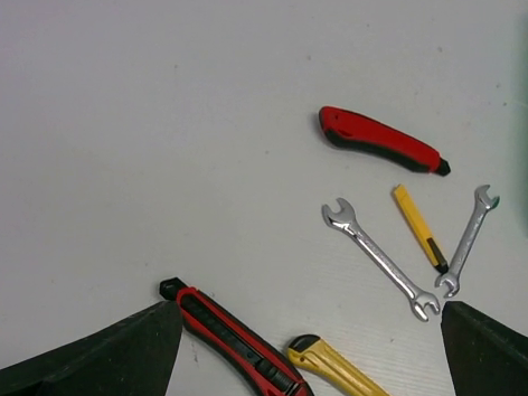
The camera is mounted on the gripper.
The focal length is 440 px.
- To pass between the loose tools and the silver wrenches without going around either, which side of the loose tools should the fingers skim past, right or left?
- right
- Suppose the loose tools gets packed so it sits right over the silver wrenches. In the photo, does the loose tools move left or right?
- right
